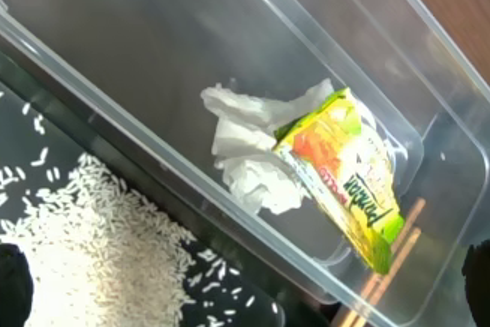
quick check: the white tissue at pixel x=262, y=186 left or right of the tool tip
right

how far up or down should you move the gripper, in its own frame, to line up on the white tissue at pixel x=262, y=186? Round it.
4 in down

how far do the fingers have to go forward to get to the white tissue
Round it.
about 6 in

